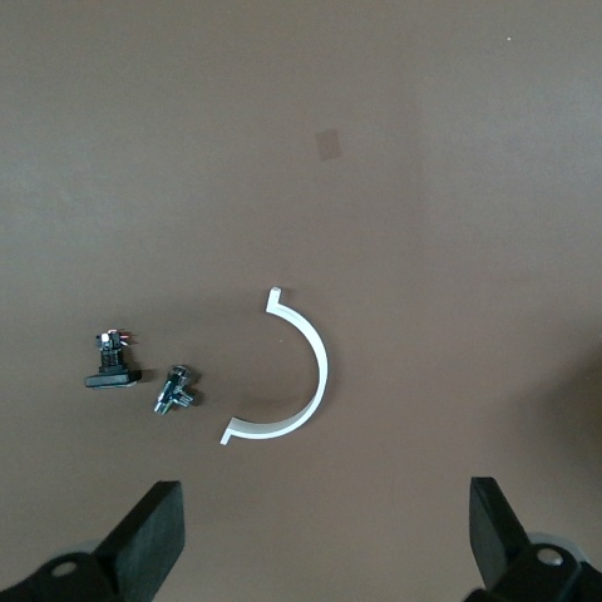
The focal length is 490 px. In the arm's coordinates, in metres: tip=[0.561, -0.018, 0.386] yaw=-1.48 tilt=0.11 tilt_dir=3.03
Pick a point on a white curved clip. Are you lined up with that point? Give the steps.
White curved clip: at (243, 429)
Where the gripper would land: (358, 293)
Gap right in the image ≈ -0.138 m
Gap up in the image ≈ -0.158 m
Image right, in the arm's axes = (cos(yaw), sin(yaw)) = (cos(-1.48), sin(-1.48)) = (0.091, -0.996)
Image up, in the arm's axes = (-sin(yaw), cos(yaw)) = (0.996, 0.091)
Move = gap right * image right + gap up * image up = -0.138 * (0.091, -0.996) + (-0.158) * (0.996, 0.091) = (-0.170, 0.123) m
Target = tip + move = (0.561, -0.018) + (-0.170, 0.123) = (0.391, 0.105) m
Length of the move = sqrt((-0.170)^2 + 0.123^2) = 0.210 m
Lined up (within 0.02 m)? 0.210 >= 0.02, so no
